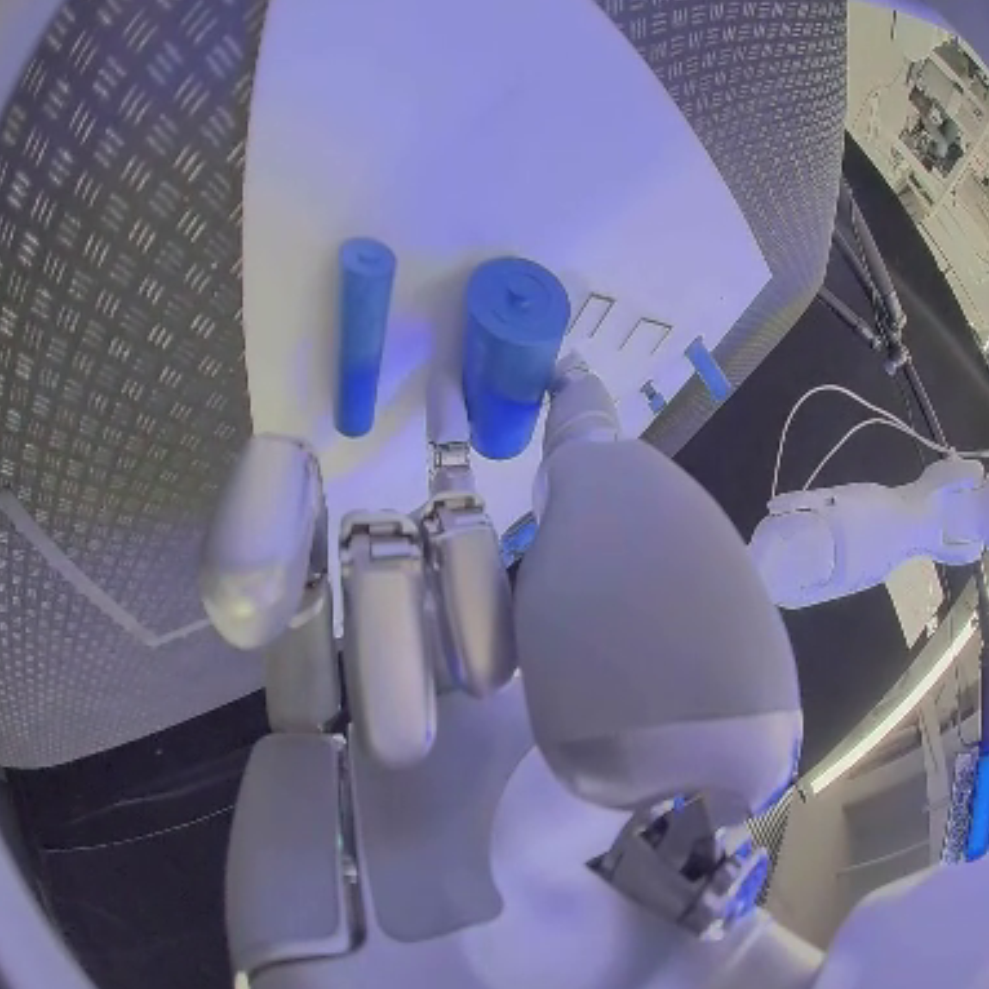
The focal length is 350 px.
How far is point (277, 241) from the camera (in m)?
0.063
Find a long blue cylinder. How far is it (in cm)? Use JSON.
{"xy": [370, 267], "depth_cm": 7.1}
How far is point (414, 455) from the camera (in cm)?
16.2
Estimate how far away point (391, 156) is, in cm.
6.5
